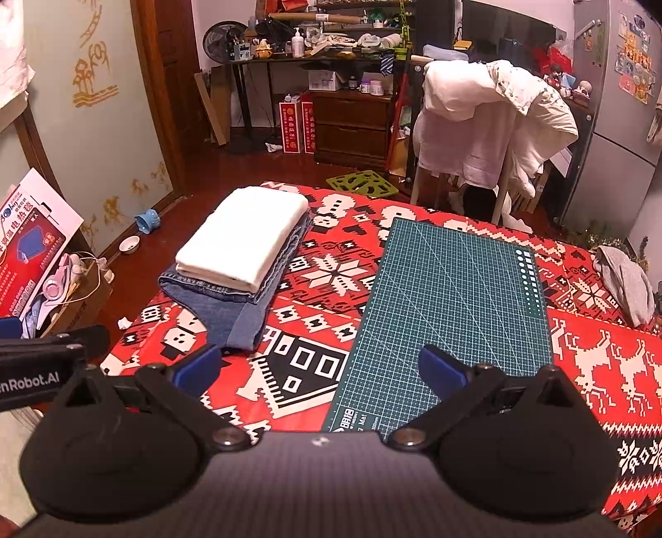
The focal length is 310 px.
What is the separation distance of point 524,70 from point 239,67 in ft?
6.338

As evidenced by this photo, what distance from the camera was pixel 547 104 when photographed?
0.614 meters

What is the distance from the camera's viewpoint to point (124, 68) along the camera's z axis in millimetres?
1042

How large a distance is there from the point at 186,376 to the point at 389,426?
11.26 inches

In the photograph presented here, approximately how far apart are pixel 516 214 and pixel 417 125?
3.032 ft

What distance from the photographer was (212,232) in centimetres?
46.6

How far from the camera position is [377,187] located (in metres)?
1.537

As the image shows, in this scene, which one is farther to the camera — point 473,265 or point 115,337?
point 115,337

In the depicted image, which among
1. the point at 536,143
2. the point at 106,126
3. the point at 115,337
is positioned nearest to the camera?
the point at 536,143

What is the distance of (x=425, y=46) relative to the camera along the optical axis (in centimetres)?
113.6

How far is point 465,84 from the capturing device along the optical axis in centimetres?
65.9

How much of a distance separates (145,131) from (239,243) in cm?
140.3

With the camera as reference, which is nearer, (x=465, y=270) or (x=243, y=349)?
(x=243, y=349)

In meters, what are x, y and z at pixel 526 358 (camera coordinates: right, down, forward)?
(0.294, 0.122, 0.351)

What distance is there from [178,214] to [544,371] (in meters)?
1.800

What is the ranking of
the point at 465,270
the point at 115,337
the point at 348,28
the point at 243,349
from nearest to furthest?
the point at 243,349 → the point at 465,270 → the point at 115,337 → the point at 348,28

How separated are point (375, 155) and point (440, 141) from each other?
91.1 centimetres

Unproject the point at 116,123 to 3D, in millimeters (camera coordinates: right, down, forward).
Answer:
(-1003, -734, 1148)

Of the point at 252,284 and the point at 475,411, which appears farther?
the point at 252,284

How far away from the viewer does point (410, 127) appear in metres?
1.415

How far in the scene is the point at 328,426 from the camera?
31.6 cm

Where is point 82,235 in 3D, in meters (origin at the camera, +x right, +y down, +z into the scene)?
(-1.130, -0.174, 1.141)

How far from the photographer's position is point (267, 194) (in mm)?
533
